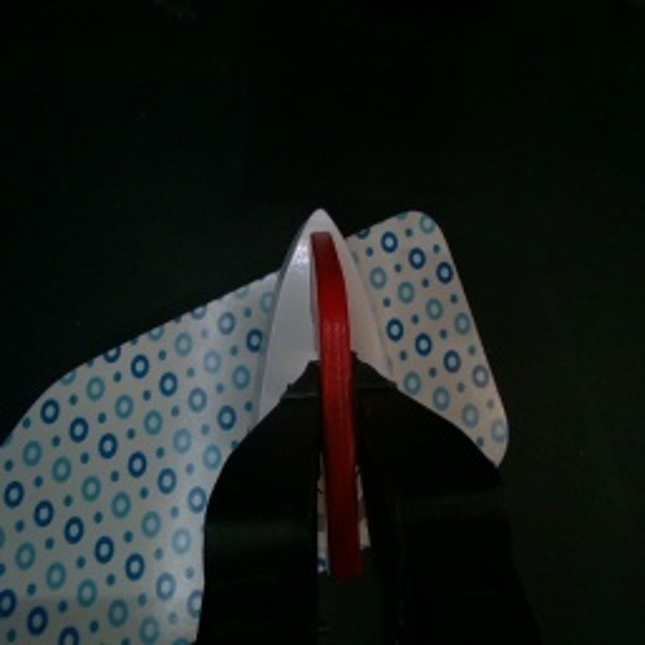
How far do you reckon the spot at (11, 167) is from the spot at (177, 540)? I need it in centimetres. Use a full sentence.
The straight-line distance between the spot at (11, 167) and the spot at (177, 540) is 16.4 cm.
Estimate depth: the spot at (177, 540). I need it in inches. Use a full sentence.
The z-distance from the camera to the spot at (177, 540) is 6.9 in.
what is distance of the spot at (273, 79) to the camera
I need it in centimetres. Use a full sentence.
Looking through the camera, the spot at (273, 79) is about 21.2 cm away.
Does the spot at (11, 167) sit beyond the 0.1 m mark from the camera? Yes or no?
yes
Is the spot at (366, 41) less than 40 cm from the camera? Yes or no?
yes
